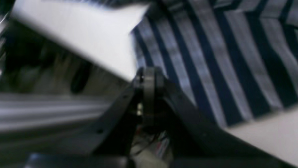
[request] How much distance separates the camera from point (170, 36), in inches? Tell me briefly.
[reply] Looking through the camera, point (170, 36) is about 7.7 inches away.
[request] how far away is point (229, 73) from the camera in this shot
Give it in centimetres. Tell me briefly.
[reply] The z-distance from the camera to point (229, 73) is 16.2 centimetres.
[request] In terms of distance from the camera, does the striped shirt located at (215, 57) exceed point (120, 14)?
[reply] no
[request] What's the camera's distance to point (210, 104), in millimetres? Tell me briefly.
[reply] Point (210, 104) is at a depth of 169 millimetres.
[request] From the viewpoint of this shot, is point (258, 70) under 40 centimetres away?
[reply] yes
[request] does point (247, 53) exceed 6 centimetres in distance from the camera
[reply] yes
